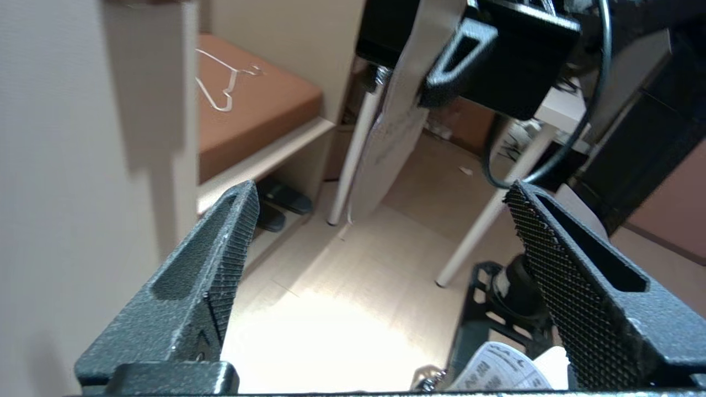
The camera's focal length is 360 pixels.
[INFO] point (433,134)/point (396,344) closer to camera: Point (396,344)
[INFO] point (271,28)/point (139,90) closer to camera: Point (139,90)
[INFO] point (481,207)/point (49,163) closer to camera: Point (49,163)
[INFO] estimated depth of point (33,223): 30 cm
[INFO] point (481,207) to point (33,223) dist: 172 cm
